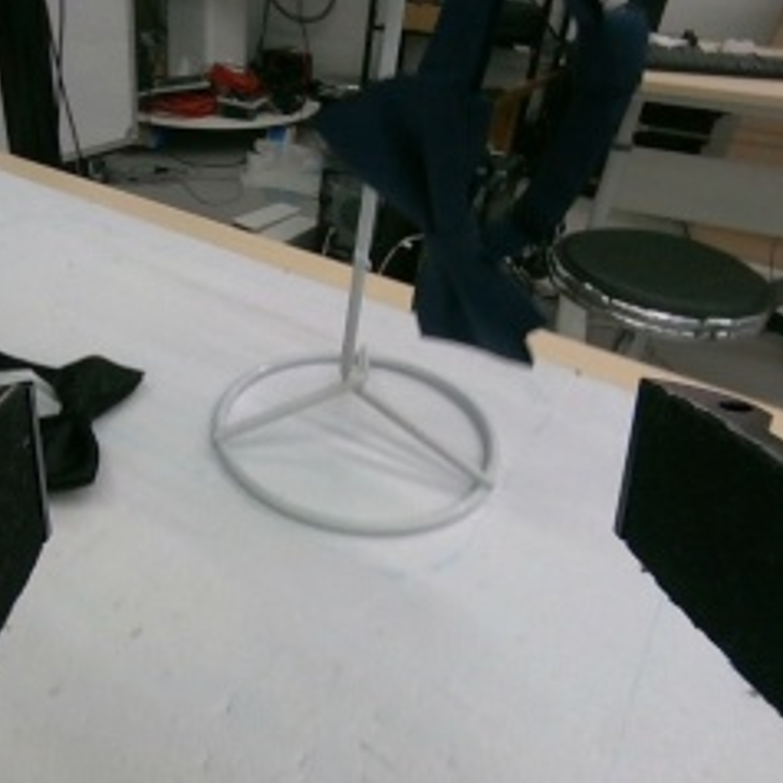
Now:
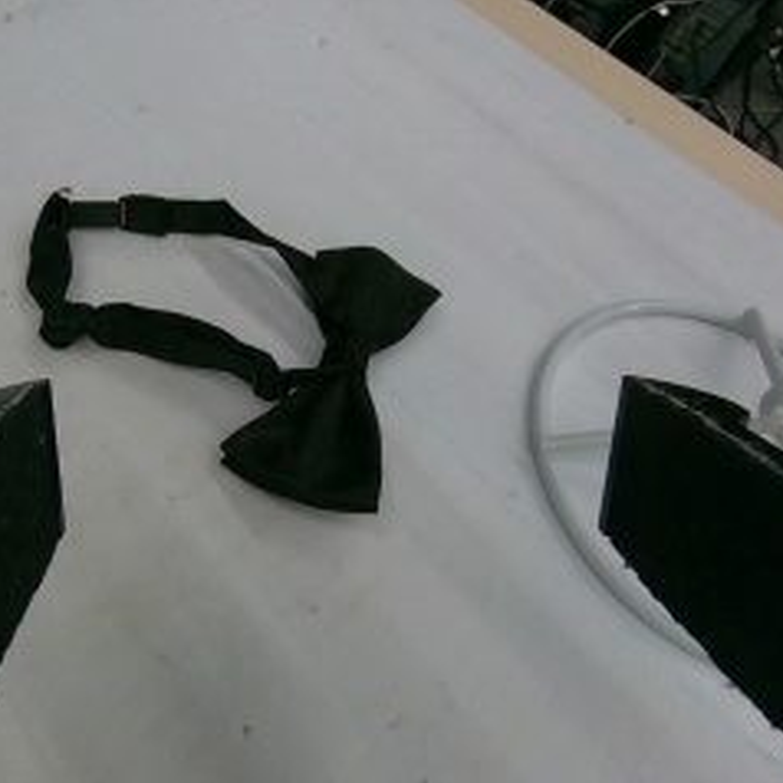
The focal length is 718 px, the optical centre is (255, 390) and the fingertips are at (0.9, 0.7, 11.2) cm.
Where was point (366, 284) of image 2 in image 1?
[92, 371]
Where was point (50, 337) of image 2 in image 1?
out of view
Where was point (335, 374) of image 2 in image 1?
[64, 417]
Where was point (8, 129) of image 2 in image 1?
out of view
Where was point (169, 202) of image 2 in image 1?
out of view
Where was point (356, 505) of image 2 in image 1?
[78, 479]
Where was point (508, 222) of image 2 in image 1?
[199, 333]
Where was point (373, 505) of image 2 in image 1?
[91, 480]
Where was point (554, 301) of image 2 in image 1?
[232, 368]
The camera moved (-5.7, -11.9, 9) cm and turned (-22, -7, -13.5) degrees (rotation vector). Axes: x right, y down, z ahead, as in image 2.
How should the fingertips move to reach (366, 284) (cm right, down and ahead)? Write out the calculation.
In image 1: (92, 371)
Lens distortion: small
With the camera's turn undone = (92, 371) rotated by (22, 7, 13.5) degrees = (215, 52)
Parallax in y = 52 - 284 = -232 px
Pixels from centre = 52 - 390 = -338 px
Depth = (focal length · move down - pixels from centre · move ahead) / parallax = (718 · (-11.9) - (-338) · 9) / (-232) = (-8544.2 - (-3042)) / (-232) = -5502.2 / (-232) = 23.7 cm
Right of the camera = (x - centre x) · depth / focal length = (366 - 255) · 23.7 / 718 = 3.7 cm
Down from the camera = (y - centre y) · depth / focal length = (284 - 390) · 23.7 / 718 = -3.5 cm
Offset = (right, down, depth) - fingertips = (3.7, -3.5, 23.7) - (0.9, 0.7, 11.2) = (2.8, -4.2, 12.5) cm
Is that point where the fingertips would close? no
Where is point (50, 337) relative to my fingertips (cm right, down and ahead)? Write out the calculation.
In image 1: out of view, so can't triangulate
Depth ≈ 22.1 cm
Right of the camera = (x - centre x) · depth / focal length = (50 - 255) · 22.1 / 718 = -6.3 cm
Down from the camera = (y - centre y) · depth / focal length = (337 - 390) · 22.1 / 718 = -1.6 cm
Offset = (right, down, depth) - fingertips = (-6.3, -1.6, 22.1) - (0.9, 0.7, 11.2) = (-7.2, -2.3, 10.9) cm
Is that point where the fingertips would close? no
